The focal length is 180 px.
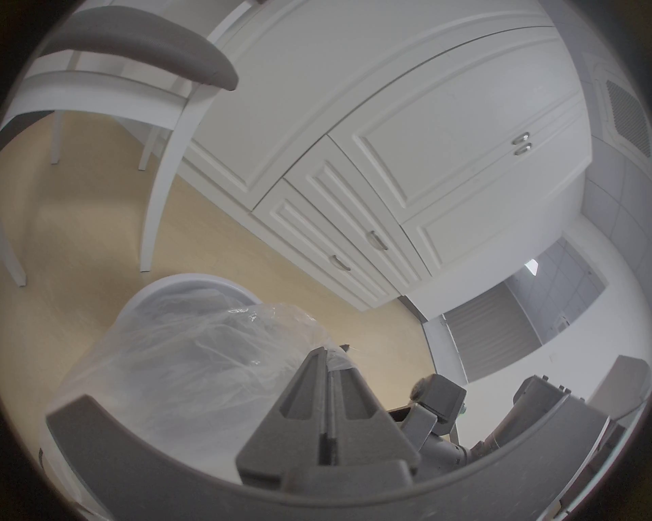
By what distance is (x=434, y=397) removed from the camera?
9.2 cm

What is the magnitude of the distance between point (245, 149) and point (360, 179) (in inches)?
14.22

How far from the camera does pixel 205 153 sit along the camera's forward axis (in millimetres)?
441

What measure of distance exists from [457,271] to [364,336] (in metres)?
1.354

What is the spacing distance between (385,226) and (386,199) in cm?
10.0

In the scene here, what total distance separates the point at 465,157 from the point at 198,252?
882 millimetres

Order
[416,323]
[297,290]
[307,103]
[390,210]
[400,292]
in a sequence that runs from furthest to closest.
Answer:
[416,323] > [400,292] > [297,290] > [390,210] > [307,103]

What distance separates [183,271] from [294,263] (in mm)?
446

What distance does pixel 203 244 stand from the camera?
0.470 metres

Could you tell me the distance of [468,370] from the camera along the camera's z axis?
4135 mm

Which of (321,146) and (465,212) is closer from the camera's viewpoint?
(321,146)

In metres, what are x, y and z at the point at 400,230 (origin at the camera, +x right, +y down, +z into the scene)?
(0.276, -0.117, 0.622)

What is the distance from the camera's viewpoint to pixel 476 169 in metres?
0.446

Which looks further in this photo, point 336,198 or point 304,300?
point 304,300

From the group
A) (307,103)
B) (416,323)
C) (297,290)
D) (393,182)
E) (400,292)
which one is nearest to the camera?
(307,103)

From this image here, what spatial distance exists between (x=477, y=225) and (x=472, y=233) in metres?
0.046

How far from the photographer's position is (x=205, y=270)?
436mm

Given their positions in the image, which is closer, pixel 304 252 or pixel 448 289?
pixel 304 252

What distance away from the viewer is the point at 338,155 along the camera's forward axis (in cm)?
46.1

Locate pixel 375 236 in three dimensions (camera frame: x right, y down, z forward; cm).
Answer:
(18.1, -9.0, 63.0)

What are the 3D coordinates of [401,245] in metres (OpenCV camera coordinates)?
(0.299, -0.063, 0.668)

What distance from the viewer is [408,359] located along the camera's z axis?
48.40 inches

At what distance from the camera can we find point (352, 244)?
2.215ft
